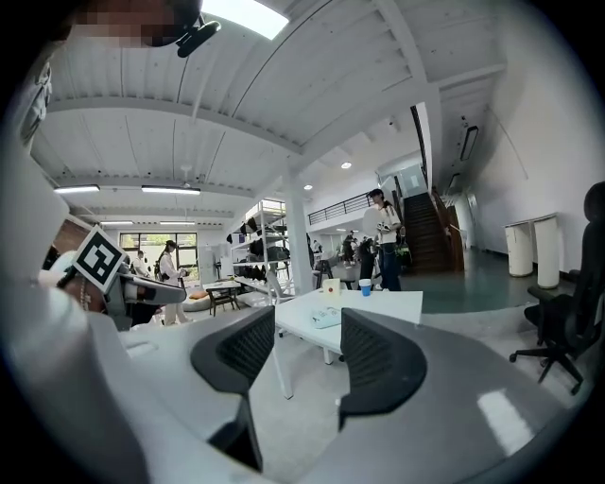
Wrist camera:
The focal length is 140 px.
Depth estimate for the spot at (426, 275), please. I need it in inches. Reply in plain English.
The spot at (426, 275) lies at roughly 89.7 in from the camera.
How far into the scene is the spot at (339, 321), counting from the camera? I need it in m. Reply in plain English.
The spot at (339, 321) has a depth from the camera of 0.551 m.
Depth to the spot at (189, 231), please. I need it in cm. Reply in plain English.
Seen from the camera, the spot at (189, 231) lies at a depth of 412.4 cm.
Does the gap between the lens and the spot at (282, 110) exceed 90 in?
no
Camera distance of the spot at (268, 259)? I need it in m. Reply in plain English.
Seen from the camera, the spot at (268, 259) lies at a depth of 2.200 m.
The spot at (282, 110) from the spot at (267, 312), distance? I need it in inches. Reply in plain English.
The actual distance between the spot at (282, 110) and the spot at (267, 312) is close to 85.5 in.
